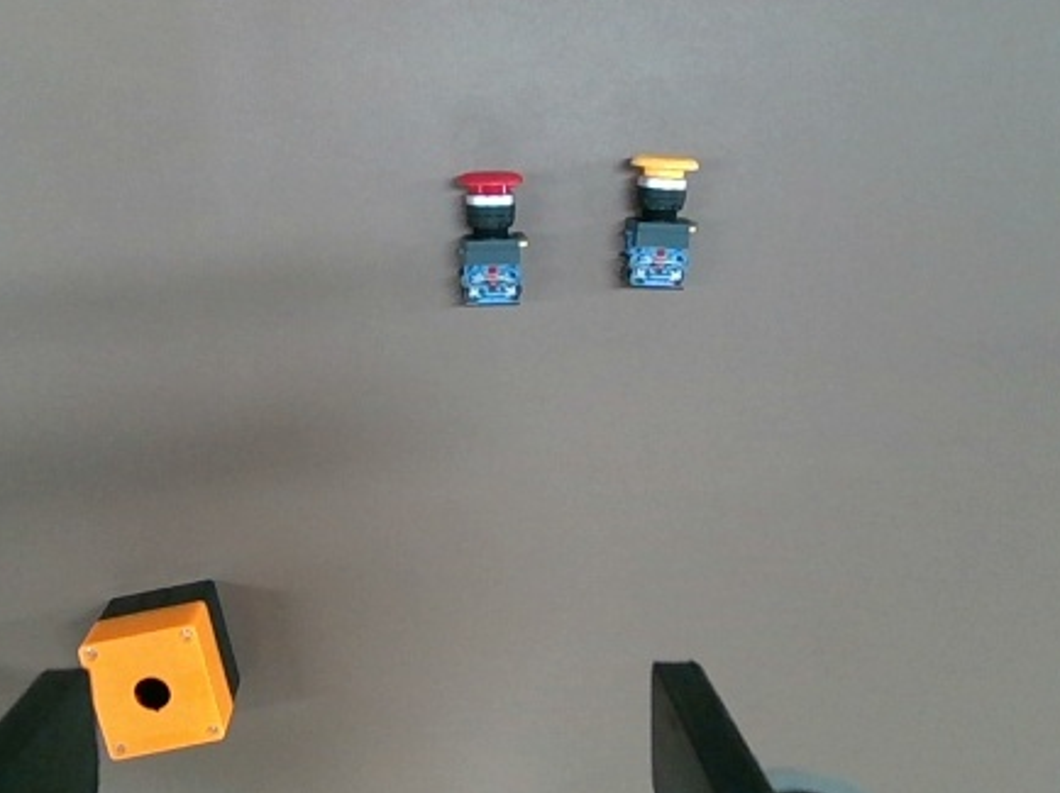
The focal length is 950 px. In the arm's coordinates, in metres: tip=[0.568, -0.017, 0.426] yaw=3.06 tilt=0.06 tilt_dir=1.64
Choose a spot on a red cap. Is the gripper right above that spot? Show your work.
Red cap: pixel (482, 181)
Spot straight below the gripper: (404, 316)
Error right in the picture ≈ 0.046 m
Error up in the picture ≈ 0.082 m
Picture right, in the arm's axes = (cos(yaw), sin(yaw)) = (cos(3.06), sin(3.06)) = (-0.997, 0.082)
Picture up, in the arm's axes = (-sin(yaw), cos(yaw)) = (-0.082, -0.997)
Move = error right × picture right + error up × picture up = 0.046 × (-0.997, 0.082) + 0.082 × (-0.082, -0.997) = (-0.053, -0.078) m
New position = tip + move = (0.568, -0.017) + (-0.053, -0.078) = (0.515, -0.095) m
Distance to move = √((-0.053)² + (-0.078)²) = 0.094 m
Lined up (within 0.02 m)? 0.094 ≥ 0.02, so no
